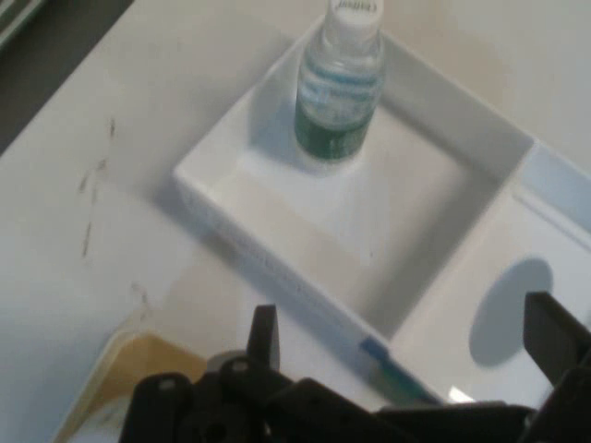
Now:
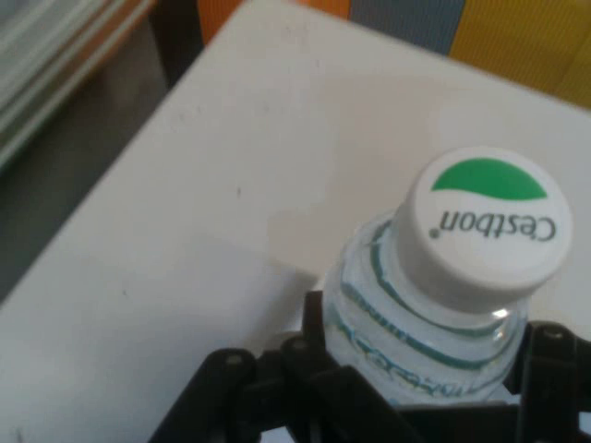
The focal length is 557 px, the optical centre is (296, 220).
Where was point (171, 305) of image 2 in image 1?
[210, 58]
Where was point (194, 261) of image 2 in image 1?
[227, 31]
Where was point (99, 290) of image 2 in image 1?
[161, 44]
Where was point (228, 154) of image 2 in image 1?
out of view
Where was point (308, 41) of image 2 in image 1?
out of view
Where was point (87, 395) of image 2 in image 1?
[155, 108]
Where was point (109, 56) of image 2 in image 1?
out of view
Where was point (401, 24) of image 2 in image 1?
out of view
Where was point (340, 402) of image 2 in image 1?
on the gripper
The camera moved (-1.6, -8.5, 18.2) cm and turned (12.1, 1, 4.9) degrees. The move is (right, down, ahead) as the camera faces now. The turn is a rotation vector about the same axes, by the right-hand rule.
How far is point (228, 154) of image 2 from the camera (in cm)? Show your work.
Match in image 1: out of view, so can't triangulate
Depth by eye ≈ 42.1 cm
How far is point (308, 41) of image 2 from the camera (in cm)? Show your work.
Match in image 1: out of view, so can't triangulate
Depth by eye ≈ 48.0 cm
